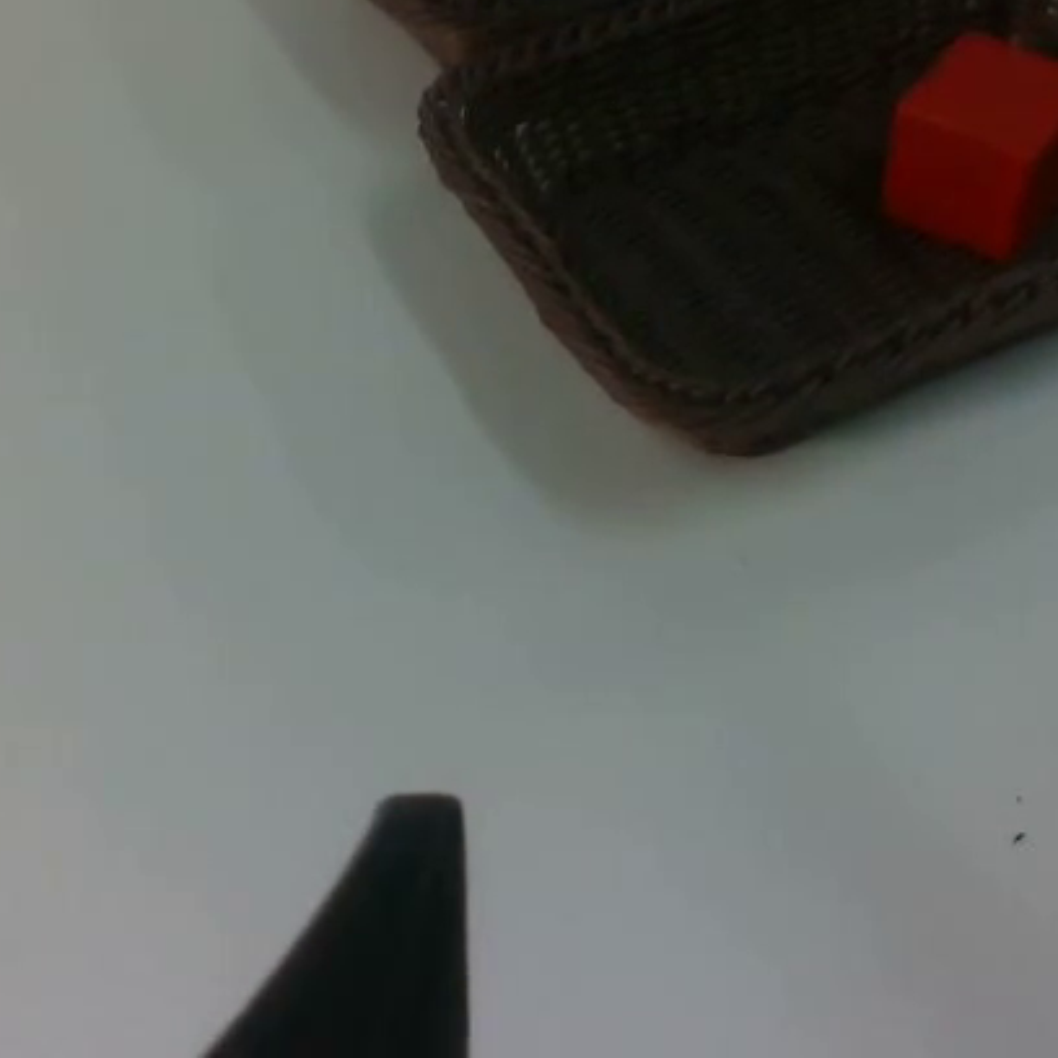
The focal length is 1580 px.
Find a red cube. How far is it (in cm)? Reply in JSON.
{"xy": [991, 138], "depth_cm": 52.0}
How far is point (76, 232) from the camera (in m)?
0.607
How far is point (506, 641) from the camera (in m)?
0.477
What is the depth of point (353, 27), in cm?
68.6
